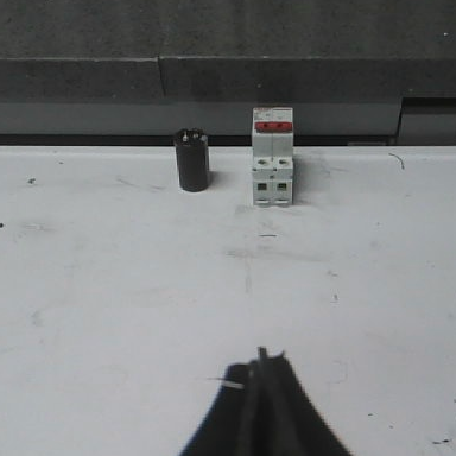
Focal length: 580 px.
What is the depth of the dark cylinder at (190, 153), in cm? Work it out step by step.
Real span: about 5.6 cm
Edges: (189, 130), (194, 192)
Span in the image = sqrt((194 - 189)^2 + (192 - 130)^2) = 62 px
Distance = focal length * real span / span in the image = 580 * 5.6 / 62 = 52.4 cm
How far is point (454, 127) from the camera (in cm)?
57.2
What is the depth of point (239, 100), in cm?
54.5
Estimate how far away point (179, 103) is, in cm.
56.7
